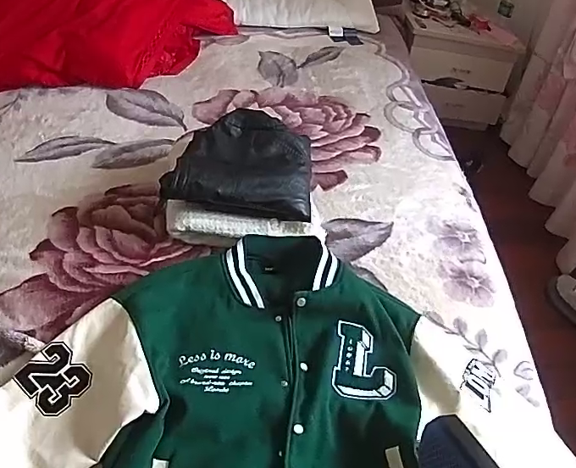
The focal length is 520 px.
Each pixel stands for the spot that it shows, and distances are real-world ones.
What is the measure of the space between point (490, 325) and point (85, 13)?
3.932 ft

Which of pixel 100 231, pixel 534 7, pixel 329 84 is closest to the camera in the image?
pixel 100 231

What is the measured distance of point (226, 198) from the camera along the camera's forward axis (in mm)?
891

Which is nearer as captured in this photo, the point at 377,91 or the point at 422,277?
the point at 422,277

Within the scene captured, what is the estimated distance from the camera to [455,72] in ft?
5.947

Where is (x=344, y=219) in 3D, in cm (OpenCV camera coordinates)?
(11.4, -3.0, 105.0)

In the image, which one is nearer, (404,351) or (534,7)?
(404,351)

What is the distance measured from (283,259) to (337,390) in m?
0.255

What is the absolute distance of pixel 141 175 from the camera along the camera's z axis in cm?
105.3

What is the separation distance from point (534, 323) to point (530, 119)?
0.807 m

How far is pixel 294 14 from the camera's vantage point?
60.66 inches

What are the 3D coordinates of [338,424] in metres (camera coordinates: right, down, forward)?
(0.081, 0.278, 0.739)

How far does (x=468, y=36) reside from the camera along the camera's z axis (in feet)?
5.674

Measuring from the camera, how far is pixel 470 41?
1717 mm

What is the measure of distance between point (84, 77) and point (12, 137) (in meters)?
0.254

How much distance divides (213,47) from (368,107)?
473mm

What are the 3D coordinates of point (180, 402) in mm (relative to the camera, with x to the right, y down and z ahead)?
(-153, 244, 723)

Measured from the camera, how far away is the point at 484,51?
1751 mm

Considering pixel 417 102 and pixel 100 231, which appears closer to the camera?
pixel 100 231

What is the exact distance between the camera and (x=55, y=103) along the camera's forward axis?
118.8cm

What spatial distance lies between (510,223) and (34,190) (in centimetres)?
153.1

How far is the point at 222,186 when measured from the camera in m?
0.891

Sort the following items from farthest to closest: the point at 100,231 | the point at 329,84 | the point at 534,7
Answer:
1. the point at 534,7
2. the point at 329,84
3. the point at 100,231
